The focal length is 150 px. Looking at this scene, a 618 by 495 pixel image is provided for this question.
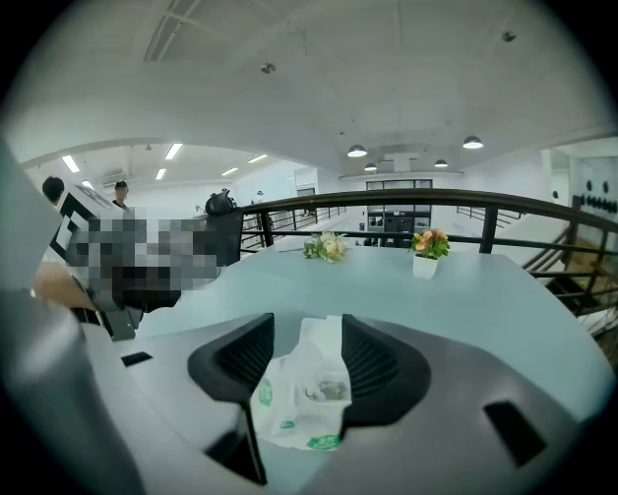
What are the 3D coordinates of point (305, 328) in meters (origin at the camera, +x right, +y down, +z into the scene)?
(-0.005, 0.104, 0.178)

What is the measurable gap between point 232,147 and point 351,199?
2.621m

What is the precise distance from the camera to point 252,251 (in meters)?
1.318

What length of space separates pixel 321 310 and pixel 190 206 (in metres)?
5.994

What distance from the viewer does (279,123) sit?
2622mm

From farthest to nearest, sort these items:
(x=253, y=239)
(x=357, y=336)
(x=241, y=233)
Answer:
1. (x=253, y=239)
2. (x=241, y=233)
3. (x=357, y=336)

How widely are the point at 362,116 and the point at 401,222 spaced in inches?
200.43

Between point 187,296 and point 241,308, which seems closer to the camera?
point 241,308

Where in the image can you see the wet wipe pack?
[301, 397]

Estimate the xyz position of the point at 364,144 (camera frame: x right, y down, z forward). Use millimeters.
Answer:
(2005, -3730, 4505)

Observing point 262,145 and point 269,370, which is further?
point 262,145

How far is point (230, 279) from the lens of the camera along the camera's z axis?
0.484 metres

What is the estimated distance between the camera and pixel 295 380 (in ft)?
0.439

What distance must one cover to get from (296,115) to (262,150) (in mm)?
1391

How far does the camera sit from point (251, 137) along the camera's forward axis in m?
2.297

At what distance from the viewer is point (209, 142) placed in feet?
5.745

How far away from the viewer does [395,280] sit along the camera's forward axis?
37.4 centimetres

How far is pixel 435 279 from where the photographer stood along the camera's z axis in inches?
13.30
